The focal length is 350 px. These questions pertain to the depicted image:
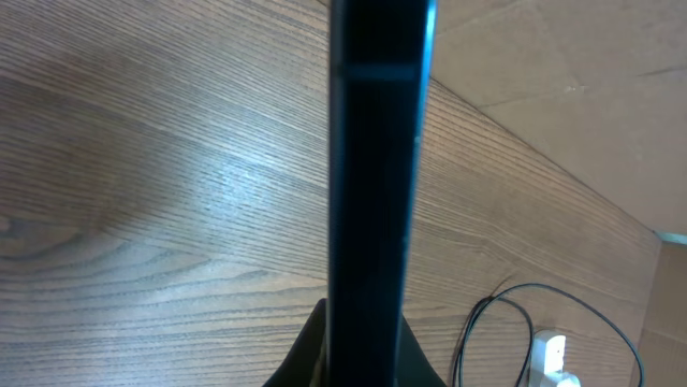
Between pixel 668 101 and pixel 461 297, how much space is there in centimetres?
30.6

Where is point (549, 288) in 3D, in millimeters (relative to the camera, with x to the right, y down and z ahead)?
(344, 159, 582)

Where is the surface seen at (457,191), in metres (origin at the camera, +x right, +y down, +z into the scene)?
(0.146, -0.003, 0.448)

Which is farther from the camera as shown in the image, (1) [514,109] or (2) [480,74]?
(1) [514,109]

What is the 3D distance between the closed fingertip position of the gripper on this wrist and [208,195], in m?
0.23

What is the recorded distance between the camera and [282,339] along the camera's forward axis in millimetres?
339

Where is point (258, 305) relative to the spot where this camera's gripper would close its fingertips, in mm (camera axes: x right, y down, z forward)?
(-79, 70, 228)

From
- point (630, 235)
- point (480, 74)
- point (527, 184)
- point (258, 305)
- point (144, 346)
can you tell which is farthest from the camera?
point (630, 235)

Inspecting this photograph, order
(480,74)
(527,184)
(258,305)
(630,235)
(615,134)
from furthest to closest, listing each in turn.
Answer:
(630,235), (527,184), (615,134), (480,74), (258,305)

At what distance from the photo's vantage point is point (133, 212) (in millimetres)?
266

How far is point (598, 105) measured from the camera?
36.6 cm

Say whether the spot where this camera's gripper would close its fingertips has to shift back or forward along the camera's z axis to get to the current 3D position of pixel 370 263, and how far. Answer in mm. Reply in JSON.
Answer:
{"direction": "back", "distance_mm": 43}

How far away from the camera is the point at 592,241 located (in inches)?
25.44

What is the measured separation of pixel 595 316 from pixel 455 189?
490 mm

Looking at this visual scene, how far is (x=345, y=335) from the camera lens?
0.188 feet

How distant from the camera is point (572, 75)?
330mm

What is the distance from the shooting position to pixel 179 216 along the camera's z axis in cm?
28.3

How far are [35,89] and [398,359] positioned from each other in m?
0.29

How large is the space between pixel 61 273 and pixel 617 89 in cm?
49.7

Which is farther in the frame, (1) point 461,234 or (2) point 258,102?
(1) point 461,234

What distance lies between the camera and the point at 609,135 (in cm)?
42.2

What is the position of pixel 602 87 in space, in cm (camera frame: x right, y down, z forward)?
(25.0, -10.3, 33.4)

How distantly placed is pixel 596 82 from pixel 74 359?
501 mm

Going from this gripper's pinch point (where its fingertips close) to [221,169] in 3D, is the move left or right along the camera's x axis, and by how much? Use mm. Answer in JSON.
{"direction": "left", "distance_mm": 104}

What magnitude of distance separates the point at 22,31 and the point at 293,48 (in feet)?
0.62

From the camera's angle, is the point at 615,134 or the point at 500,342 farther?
the point at 500,342

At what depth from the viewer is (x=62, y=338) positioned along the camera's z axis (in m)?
0.25
